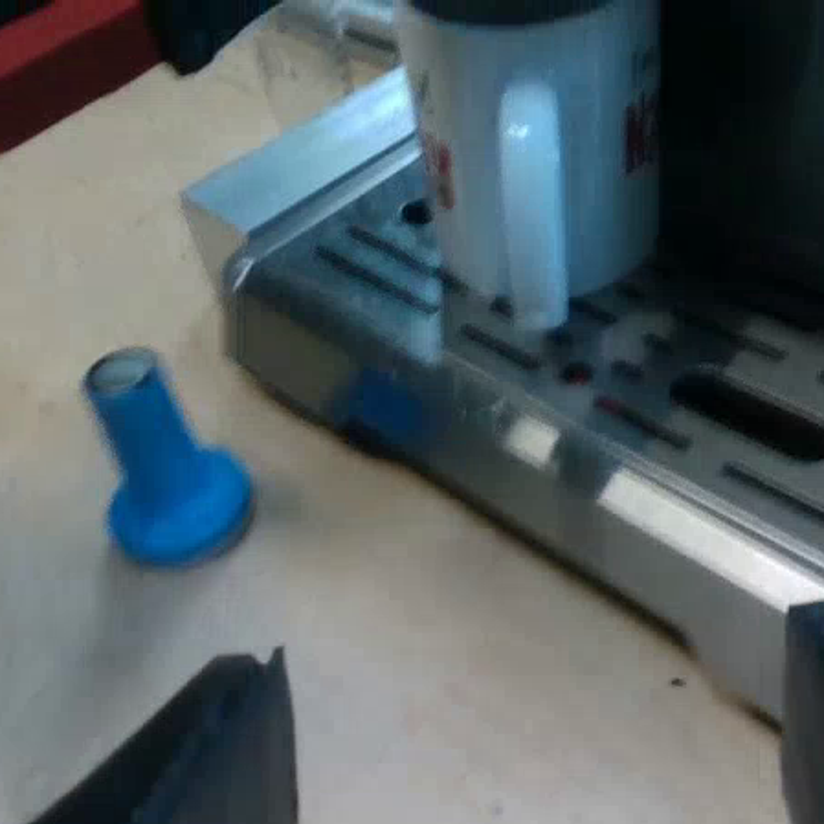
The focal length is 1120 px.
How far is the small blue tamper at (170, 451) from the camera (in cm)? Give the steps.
True span ≈ 7.5 cm
Endpoints: (152, 349), (190, 562)
Span in the image = sqrt((190 - 152)^2 + (562 - 349)^2) = 216 px
Distance from the camera = focal length * true span / span in the image = 1120 * 7.5 / 216 = 38.9 cm
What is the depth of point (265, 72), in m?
0.544
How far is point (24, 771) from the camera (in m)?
0.342
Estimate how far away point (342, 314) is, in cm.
39.2
